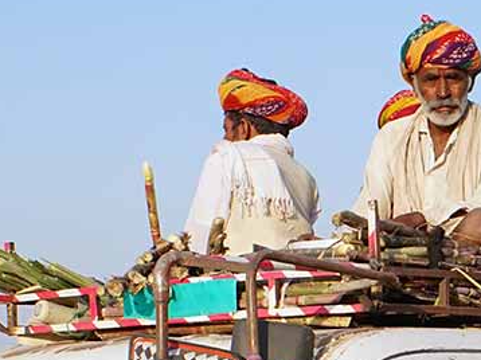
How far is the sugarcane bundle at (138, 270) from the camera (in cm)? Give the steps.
Edges: (102, 302), (187, 240)
True size ~ 31.2 cm
Size in the image = sqrt((187 - 102)**2 + (302 - 240)**2) = 105 px
Focal length ~ 1470 px
Distance = focal length * true size / size in the image = 1470 * 31.2 / 105 = 436.8 cm
